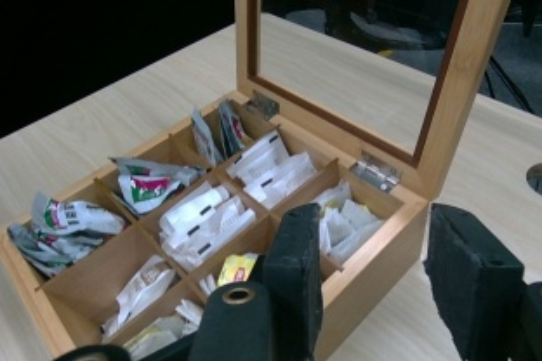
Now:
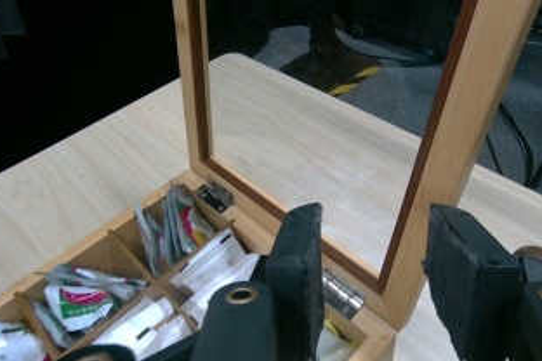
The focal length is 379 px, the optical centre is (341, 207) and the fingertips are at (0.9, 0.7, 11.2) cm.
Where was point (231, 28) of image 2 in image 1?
out of view
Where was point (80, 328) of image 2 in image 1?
[148, 210]
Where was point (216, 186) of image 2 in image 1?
[262, 100]
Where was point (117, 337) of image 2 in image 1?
[182, 213]
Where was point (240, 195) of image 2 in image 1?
[286, 102]
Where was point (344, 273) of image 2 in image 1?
[383, 154]
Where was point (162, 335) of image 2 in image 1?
[221, 213]
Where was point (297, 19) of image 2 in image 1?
out of view
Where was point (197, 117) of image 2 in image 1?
[248, 47]
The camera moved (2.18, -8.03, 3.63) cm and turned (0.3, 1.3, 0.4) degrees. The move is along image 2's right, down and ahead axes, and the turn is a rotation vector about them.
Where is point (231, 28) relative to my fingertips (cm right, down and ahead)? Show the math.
In image 1: out of view, so can't triangulate
Estimated depth ~ 24.0 cm
Right of the camera ~ -7.0 cm
Down from the camera ~ -11.5 cm
From the fingertips = (right, down, depth) - fingertips = (-7.0, -11.5, 24.0) - (0.9, 0.7, 11.2) = (-7.9, -12.2, 12.8) cm
Between the fingers? no
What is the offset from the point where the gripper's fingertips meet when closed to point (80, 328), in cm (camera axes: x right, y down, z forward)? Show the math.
In image 1: (148, 210)
Lens distortion: small
Without the rotation = (148, 210) rotated by (-0.3, -1.3, -0.4) degrees = (137, 213)
Parallax in y = 213 - 328 = -115 px
Pixels from centre = 213 - 207 = 6 px
Depth = (focal length * move down - pixels from centre * move ahead) / parallax = (379 * (-8.03) - 6 * 3.63) / (-115) = (-3043.37 - 21.78) / (-115) = -3065.15 / (-115) = 26.7 cm
Right of the camera ~ -18.6 cm
Down from the camera ~ 8.6 cm
From the fingertips = (right, down, depth) - fingertips = (-18.6, 8.6, 26.7) - (0.9, 0.7, 11.2) = (-19.5, 7.9, 15.5) cm
Between the fingers? no
